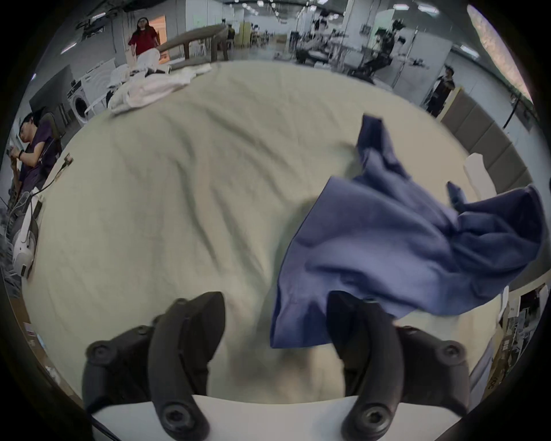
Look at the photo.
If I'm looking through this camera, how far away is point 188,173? The camera is 15.1 cm from point 188,173.
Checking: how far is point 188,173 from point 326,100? approx 31.3 cm
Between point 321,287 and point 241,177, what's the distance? I'd say 12.3 cm.
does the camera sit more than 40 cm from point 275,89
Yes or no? No.
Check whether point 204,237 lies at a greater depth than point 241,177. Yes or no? No.
